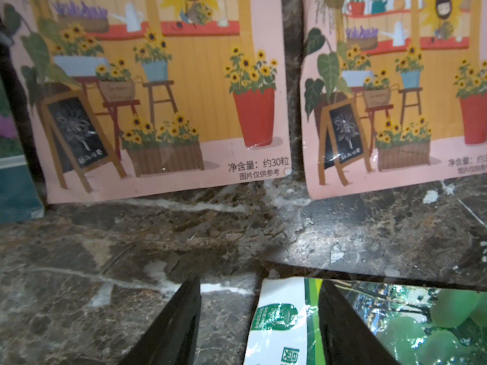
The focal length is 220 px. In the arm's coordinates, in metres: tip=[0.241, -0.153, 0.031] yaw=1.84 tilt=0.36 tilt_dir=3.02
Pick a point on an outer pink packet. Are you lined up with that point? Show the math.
Outer pink packet: at (405, 47)
Where the gripper would land: (250, 264)
Error right in the picture ≈ 0.076 m
Error up in the picture ≈ 0.103 m
Picture right, in the arm's axes = (cos(yaw), sin(yaw)) = (cos(1.84), sin(1.84)) = (-0.266, 0.964)
Picture up, in the arm's axes = (-sin(yaw), cos(yaw)) = (-0.964, -0.266)
Move = error right × picture right + error up × picture up = 0.076 × (-0.266, 0.964) + 0.103 × (-0.964, -0.266) = (-0.120, 0.046) m
New position = tip + move = (0.241, -0.153) + (-0.120, 0.046) = (0.121, -0.107) m
Distance to move = √((-0.120)² + 0.046²) = 0.129 m
Lined up (within 0.02 m)? 0.129 ≥ 0.02, so no
